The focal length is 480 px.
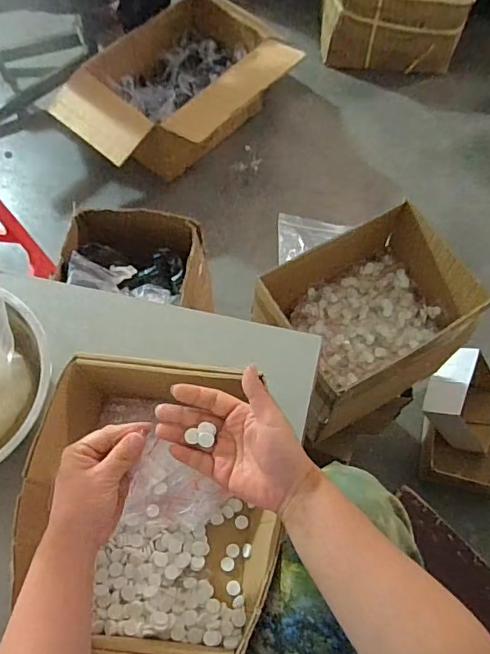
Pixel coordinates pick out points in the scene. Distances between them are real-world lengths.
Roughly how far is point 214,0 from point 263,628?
7.248 feet

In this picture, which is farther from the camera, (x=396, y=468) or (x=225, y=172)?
(x=225, y=172)

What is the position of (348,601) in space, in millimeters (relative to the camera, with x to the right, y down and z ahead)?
(81, 216, 334)

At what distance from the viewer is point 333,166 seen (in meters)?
2.062

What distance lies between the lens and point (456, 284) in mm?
837

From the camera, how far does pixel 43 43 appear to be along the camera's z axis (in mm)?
2352

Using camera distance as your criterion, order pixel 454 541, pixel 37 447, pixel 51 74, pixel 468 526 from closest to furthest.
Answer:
pixel 37 447, pixel 454 541, pixel 468 526, pixel 51 74

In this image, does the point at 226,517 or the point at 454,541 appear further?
the point at 454,541

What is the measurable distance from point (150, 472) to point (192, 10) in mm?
2038

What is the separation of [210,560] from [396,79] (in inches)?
92.79

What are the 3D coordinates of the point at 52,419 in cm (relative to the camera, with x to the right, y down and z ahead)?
(-20.2, 10.2, 50.1)

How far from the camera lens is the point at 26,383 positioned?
57.8 cm

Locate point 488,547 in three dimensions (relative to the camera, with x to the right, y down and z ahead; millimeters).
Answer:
(723, 652, 1285)

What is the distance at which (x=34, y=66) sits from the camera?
7.841 feet

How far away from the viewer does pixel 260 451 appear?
1.305 ft

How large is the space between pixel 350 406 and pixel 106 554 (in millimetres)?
434

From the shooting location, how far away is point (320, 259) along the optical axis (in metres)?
0.871

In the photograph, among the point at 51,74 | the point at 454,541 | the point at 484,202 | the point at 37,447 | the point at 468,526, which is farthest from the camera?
the point at 51,74

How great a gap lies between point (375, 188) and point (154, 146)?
2.759 feet

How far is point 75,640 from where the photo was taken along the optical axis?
348mm

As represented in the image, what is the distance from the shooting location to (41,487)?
1.523 ft

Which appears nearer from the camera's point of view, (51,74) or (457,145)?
(457,145)

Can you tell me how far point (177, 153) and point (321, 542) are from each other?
1846mm
